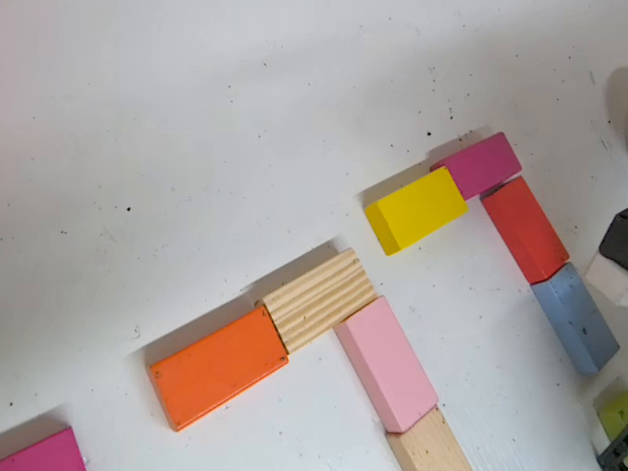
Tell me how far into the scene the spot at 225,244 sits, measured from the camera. 269 mm
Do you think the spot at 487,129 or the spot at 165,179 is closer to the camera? the spot at 165,179
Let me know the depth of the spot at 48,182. 241 mm
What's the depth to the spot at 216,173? 279 mm
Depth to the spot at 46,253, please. 232 mm
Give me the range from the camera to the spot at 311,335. 260 mm
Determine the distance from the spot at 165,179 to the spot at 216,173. 28 mm
